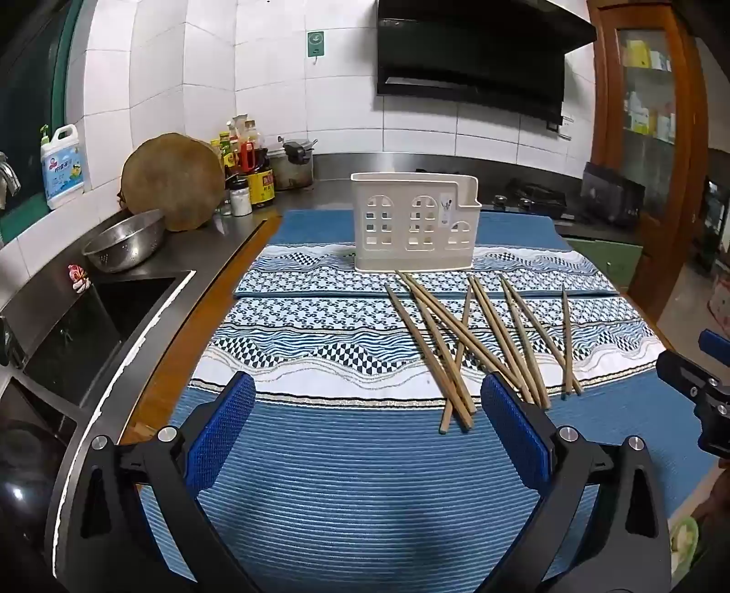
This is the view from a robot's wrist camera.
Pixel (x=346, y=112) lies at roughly 1.01 m from the camera.
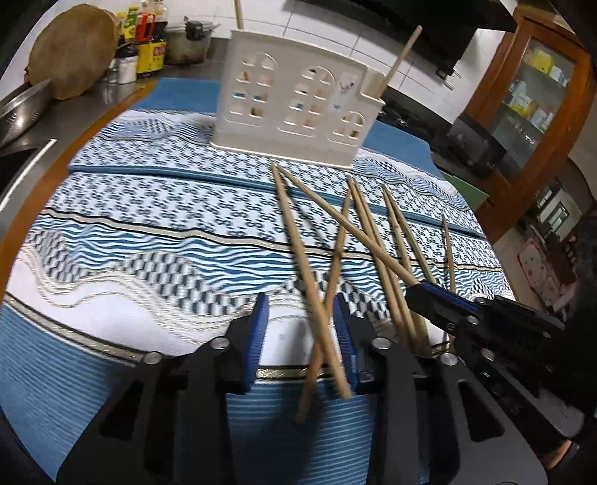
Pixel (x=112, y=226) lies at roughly 0.14 m from the camera.
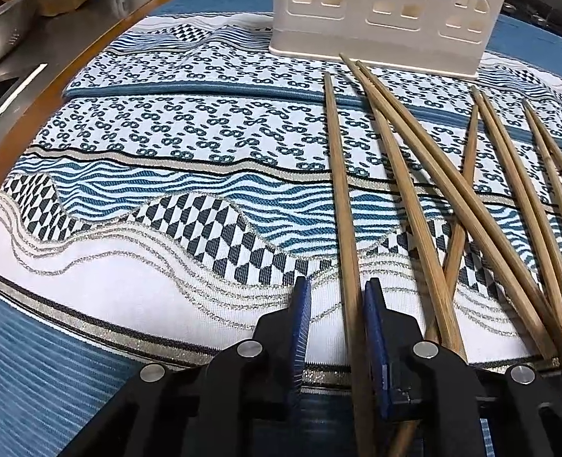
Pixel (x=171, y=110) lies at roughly 0.20 m from the camera.
